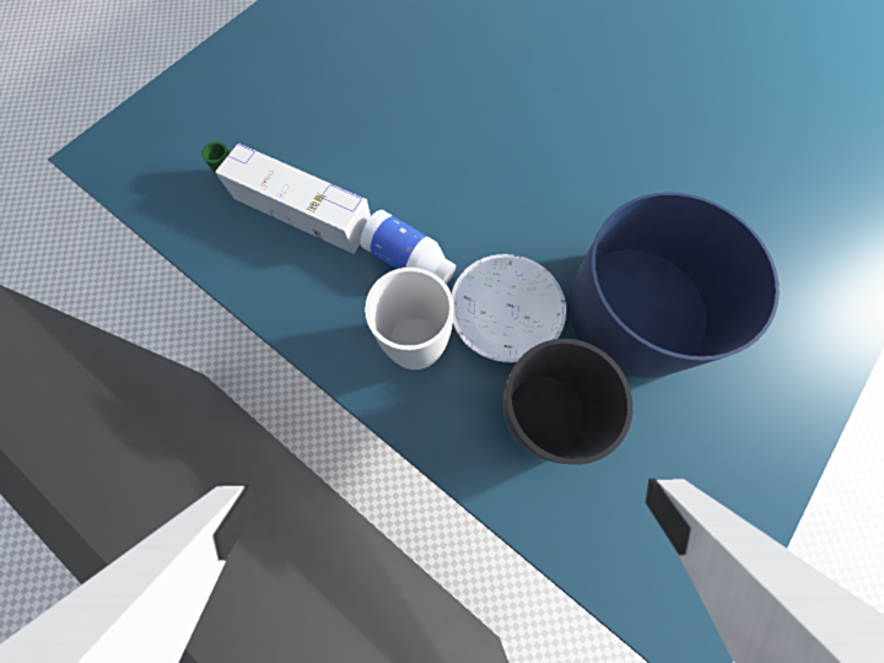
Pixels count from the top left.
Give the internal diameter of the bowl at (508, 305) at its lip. About 12.7cm
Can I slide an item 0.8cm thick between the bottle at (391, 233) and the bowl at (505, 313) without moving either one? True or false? True
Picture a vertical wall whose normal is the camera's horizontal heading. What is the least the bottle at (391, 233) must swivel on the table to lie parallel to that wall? About 34 deg
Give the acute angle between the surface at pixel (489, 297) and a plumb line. About 89 deg
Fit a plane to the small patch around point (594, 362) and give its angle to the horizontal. About 86 deg
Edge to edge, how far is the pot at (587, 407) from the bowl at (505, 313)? About 0.6cm
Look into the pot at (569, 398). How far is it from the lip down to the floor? About 9.8cm
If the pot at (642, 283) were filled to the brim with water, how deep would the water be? About 10.8cm
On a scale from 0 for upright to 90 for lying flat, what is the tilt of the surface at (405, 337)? About 90 deg
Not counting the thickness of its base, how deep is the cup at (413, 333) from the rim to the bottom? About 11.3cm
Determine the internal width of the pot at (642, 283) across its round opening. About 18.1cm
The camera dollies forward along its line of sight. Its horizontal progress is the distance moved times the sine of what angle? About 19 deg
